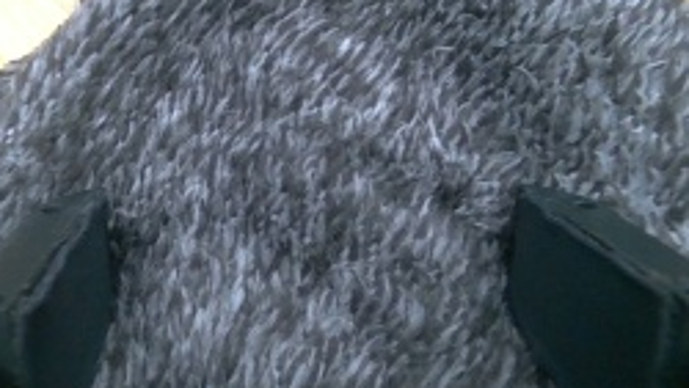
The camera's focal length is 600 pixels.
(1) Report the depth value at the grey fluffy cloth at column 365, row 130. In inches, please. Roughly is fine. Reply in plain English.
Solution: The distance from the camera to the grey fluffy cloth at column 365, row 130 is 4 inches.
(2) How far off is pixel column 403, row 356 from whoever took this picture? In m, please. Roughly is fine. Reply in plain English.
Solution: In camera coordinates, pixel column 403, row 356 has a depth of 0.09 meters.
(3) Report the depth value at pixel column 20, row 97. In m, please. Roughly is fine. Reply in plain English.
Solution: Pixel column 20, row 97 is at a depth of 0.10 meters.
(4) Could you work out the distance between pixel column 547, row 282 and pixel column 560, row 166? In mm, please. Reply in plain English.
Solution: The estimated distance from pixel column 560, row 166 to pixel column 547, row 282 is 27 millimeters.
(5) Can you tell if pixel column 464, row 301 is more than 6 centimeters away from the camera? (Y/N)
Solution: Y
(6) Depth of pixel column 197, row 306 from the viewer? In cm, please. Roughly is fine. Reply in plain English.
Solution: Pixel column 197, row 306 sits 9 centimeters from the camera.
